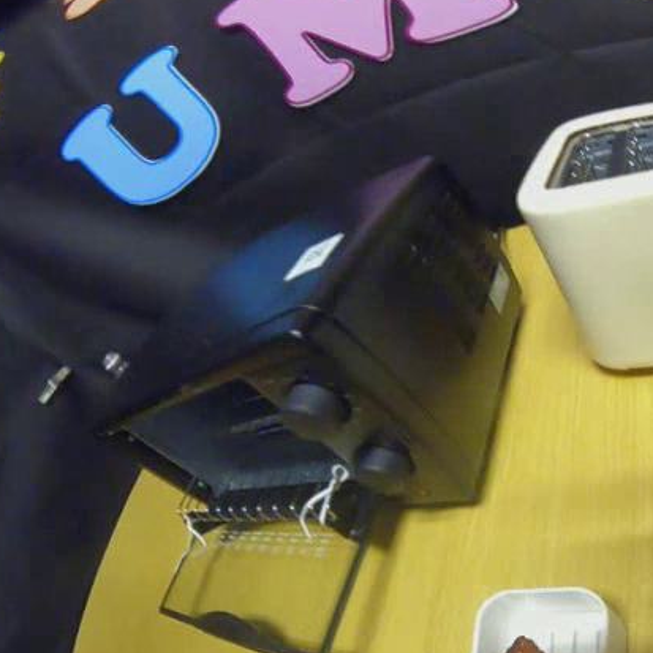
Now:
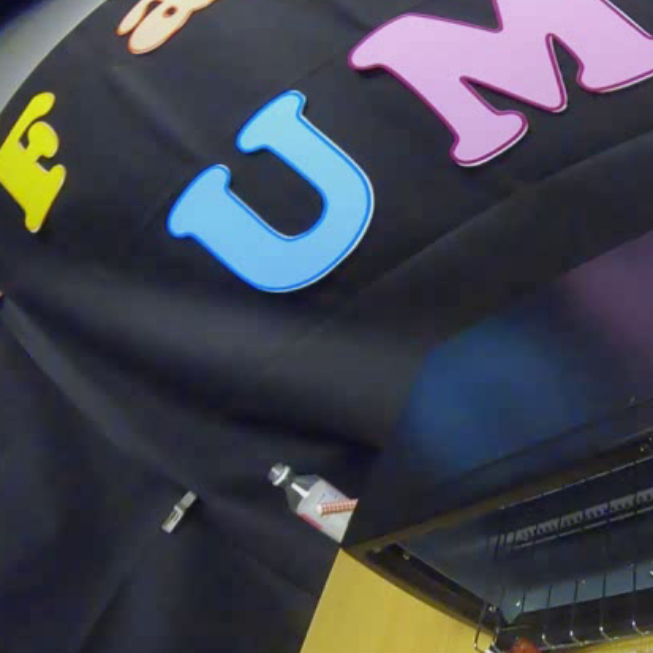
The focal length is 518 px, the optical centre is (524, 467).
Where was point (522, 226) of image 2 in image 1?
[337, 157]
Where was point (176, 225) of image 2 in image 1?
[67, 152]
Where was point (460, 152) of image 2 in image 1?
[292, 95]
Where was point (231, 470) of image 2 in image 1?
[97, 353]
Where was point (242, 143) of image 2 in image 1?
[124, 88]
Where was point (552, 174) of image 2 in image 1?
[373, 113]
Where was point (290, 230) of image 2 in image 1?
[153, 156]
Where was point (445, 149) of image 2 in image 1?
[280, 92]
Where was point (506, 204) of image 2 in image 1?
[329, 137]
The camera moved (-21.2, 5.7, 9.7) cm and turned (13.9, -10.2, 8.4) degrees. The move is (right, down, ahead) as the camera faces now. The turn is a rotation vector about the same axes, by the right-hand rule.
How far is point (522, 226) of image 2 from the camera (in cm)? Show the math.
Same point in image 1: (337, 157)
Lens distortion: too large to triangulate
Estimated depth ~ 63.3 cm
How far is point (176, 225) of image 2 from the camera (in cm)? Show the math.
Same point in image 1: (67, 152)
Lens distortion: too large to triangulate
Estimated depth ~ 59.5 cm
